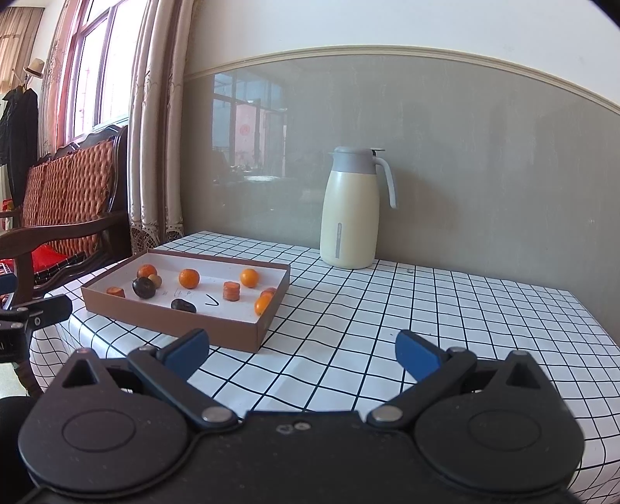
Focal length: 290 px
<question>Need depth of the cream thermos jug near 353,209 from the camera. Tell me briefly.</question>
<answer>I'd say 0.603 metres.</answer>
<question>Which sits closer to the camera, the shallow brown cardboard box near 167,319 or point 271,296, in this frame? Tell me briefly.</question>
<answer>The shallow brown cardboard box near 167,319.</answer>
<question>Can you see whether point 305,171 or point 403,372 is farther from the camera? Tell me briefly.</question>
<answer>Farther: point 305,171</answer>
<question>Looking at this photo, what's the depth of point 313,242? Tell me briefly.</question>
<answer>About 0.803 metres.</answer>
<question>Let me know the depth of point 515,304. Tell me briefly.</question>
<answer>About 0.485 metres from the camera.</answer>
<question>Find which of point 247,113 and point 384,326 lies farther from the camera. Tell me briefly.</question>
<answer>Point 247,113 lies farther out.</answer>
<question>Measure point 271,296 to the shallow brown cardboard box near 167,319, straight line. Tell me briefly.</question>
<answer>It comes to 0.167 metres.</answer>
